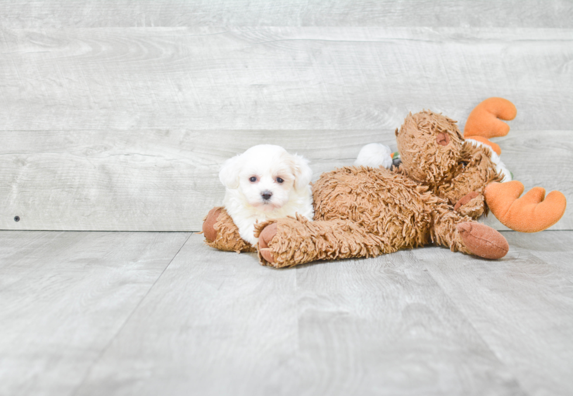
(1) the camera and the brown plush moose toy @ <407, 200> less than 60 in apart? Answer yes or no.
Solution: Yes.
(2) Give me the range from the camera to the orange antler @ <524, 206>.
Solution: 66 cm.
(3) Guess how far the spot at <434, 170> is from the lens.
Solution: 68 cm.
